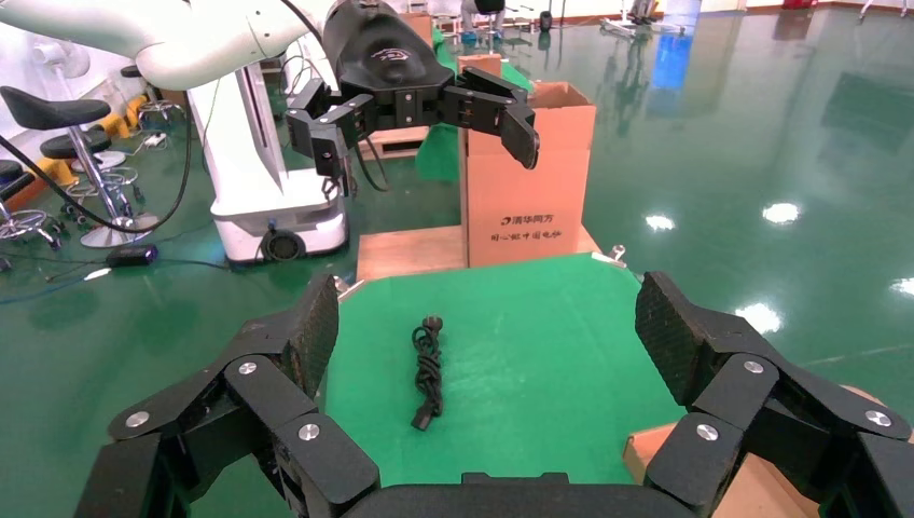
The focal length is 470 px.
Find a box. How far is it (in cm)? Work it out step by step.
Location: (522, 204)
Opposite edges: (463, 175), (587, 173)
Span in the image = √((587 − 463)² + (175 − 173)²) = 124 px
Real span ≈ 43.0 cm
Depth = focal length × real span / span in the image = 470 × 43.0 / 124 = 163.0 cm
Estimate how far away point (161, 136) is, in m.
3.83
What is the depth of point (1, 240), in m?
2.51
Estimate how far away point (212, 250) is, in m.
2.41
